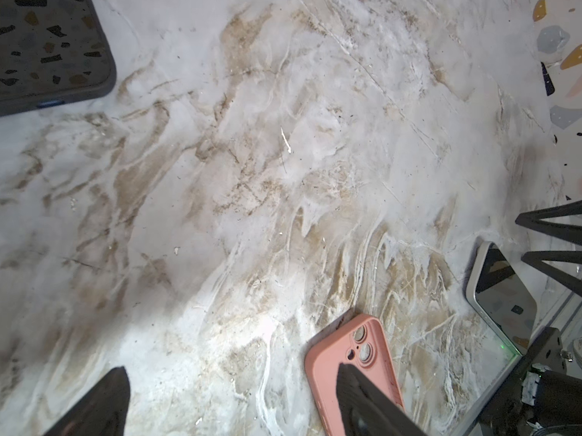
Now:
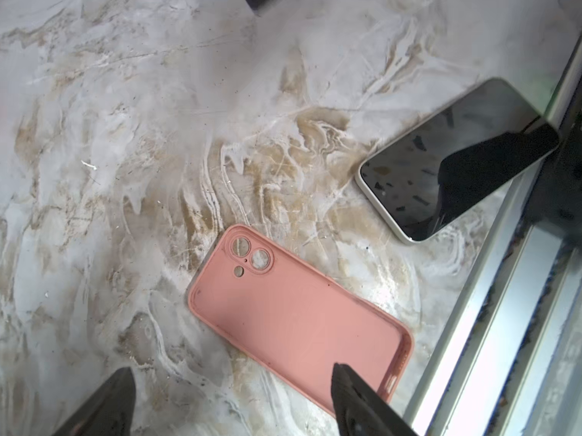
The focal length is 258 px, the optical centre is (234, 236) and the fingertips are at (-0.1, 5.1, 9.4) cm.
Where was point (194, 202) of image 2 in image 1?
[347, 264]
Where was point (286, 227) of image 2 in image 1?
[389, 338]
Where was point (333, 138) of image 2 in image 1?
[439, 290]
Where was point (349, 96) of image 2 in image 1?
[458, 266]
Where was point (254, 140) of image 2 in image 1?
[404, 247]
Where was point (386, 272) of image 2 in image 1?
[418, 410]
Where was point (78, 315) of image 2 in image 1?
[200, 300]
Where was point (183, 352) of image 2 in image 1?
[277, 400]
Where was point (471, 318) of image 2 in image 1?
out of view
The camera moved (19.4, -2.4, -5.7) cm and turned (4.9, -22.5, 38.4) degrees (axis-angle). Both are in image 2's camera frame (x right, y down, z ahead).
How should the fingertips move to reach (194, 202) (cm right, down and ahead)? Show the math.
In image 1: (347, 264)
Lens distortion: small
With the camera's turn undone = (347, 264) rotated by (-4.9, 22.5, -38.4) degrees = (492, 156)
Disparity in x = 492 − 194 = 298 px
Pixels from centre = 492 − 234 = 258 px
Depth = (focal length × move right − pixels from centre × move ahead) / disparity = (258 × 19.4 − 258 × (-5.7)) / 298 = (5005.2 − (-1470.6)) / 298 = 6475.8 / 298 = 21.7 cm
Right of the camera ≈ -3.4 cm
Down from the camera ≈ -2.6 cm
Offset = (right, down, depth) − fingertips = (-3.4, -2.6, 21.7) − (-0.1, 5.1, 9.4) = (-3.3, -7.7, 12.3) cm
Would the fingertips close on that exact spot? no
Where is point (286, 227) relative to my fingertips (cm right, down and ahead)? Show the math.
In image 1: (389, 338)
Lens distortion: small
With the camera's turn undone = (389, 338) rotated by (-4.9, 22.5, -38.4) degrees = (650, 192)
Disparity in x = 650 − 286 = 364 px
Pixels from centre = 650 − 234 = 416 px
Depth = (focal length × move right − pixels from centre × move ahead) / disparity = (258 × 19.4 − 416 × (-5.7)) / 364 = (5005.2 − (-2371.2)) / 364 = 7376.4 / 364 = 20.3 cm
Right of the camera = (x − centre x) × depth / focal length = (286 − 234) × 20.3 / 258 = 4.1 cm
Down from the camera = (y − centre y) × depth / focal length = (227 − 236) × 20.3 / 258 = -0.7 cm
Offset = (right, down, depth) − fingertips = (4.1, -0.7, 20.3) − (-0.1, 5.1, 9.4) = (4.2, -5.8, 10.9) cm
Would the fingertips close on that exact spot? no
